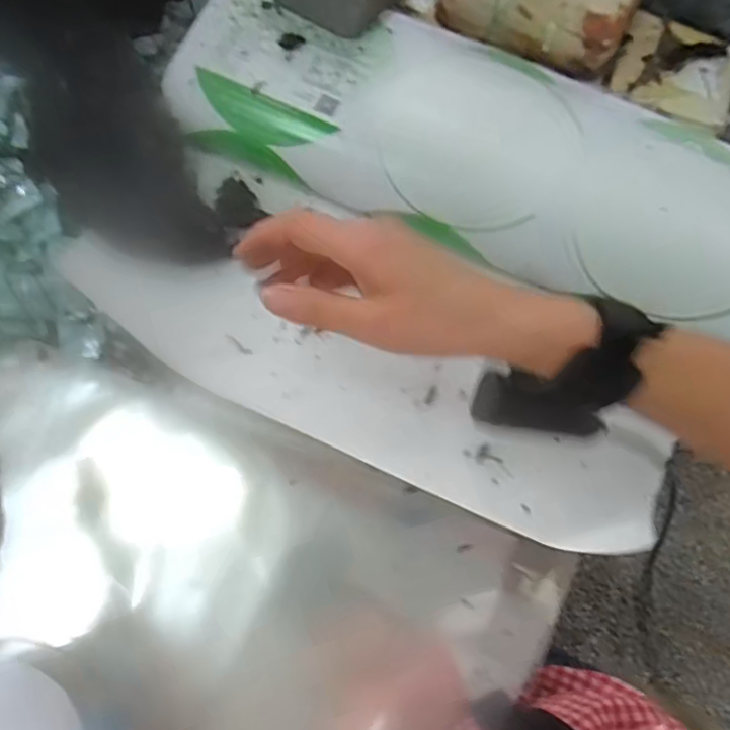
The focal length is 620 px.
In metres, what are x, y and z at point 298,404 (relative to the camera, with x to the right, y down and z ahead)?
(-0.054, 0.033, 0.479)

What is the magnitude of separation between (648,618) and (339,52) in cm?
105.5

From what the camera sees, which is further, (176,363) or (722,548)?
(722,548)

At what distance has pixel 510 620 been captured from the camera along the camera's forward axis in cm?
47.9

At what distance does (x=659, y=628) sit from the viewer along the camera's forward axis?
112.5cm

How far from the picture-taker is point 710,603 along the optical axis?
114.7cm

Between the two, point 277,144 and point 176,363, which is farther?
point 277,144

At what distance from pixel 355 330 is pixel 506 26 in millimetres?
368

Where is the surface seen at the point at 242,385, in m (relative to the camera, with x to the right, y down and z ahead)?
(-0.096, 0.018, 0.471)

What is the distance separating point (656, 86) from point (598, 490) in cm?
34.3

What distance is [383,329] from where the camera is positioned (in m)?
0.31

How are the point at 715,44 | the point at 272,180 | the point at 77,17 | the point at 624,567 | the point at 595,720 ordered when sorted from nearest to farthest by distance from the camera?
the point at 595,720 < the point at 77,17 < the point at 272,180 < the point at 715,44 < the point at 624,567

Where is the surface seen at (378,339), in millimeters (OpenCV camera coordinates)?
(4, -10, 310)

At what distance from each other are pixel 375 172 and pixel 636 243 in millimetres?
204

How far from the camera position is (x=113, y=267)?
0.46m

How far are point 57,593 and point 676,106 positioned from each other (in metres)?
0.63

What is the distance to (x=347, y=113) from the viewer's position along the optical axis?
0.51m

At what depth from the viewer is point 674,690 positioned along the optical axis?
108.9 cm

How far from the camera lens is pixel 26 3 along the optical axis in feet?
1.46

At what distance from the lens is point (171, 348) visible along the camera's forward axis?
1.522 ft

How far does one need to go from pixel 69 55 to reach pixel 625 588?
1.14 m

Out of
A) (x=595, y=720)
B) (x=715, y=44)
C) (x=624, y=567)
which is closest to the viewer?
(x=595, y=720)

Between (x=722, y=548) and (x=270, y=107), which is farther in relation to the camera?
(x=722, y=548)
